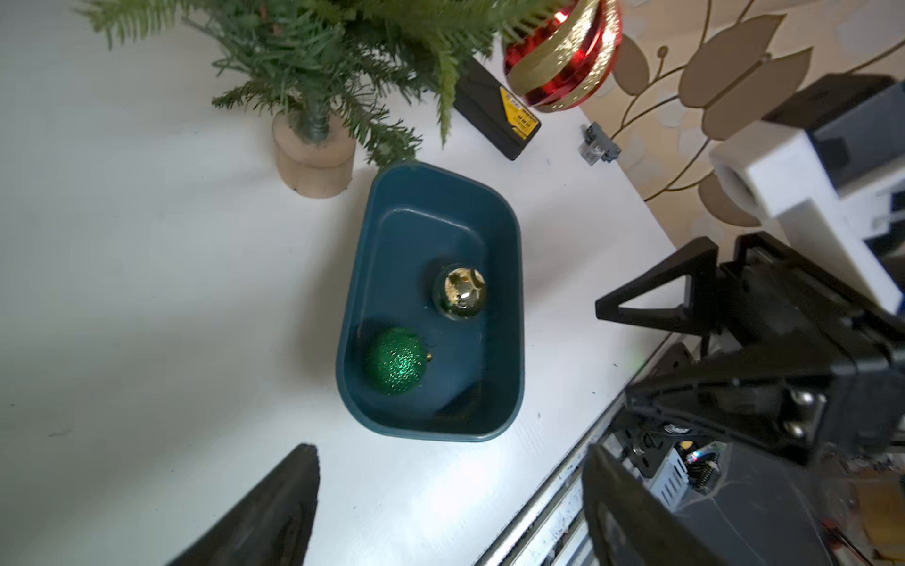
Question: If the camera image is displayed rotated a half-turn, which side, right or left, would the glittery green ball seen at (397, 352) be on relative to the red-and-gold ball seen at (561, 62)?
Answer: Right.

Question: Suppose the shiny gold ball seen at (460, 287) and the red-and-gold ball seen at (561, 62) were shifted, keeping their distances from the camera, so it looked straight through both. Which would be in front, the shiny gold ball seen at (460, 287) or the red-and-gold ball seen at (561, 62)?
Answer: The red-and-gold ball.

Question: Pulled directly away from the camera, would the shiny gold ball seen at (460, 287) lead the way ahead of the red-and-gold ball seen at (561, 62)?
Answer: Yes.

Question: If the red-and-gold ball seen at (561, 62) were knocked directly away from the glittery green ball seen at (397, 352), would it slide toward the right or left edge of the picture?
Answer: Right.

